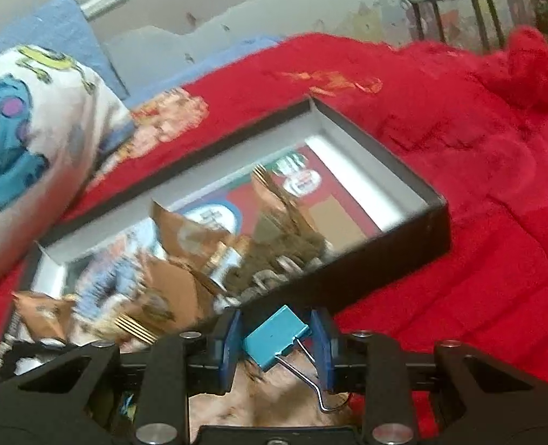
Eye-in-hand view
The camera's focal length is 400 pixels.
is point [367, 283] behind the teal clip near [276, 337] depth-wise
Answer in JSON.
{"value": true}

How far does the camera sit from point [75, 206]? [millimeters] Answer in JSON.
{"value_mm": 519}

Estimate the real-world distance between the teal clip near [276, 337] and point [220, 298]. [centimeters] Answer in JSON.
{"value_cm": 11.3}

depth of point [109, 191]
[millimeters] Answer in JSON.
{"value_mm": 502}

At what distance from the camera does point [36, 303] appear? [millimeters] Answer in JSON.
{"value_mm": 270}

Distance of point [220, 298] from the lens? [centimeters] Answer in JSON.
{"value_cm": 23.2}

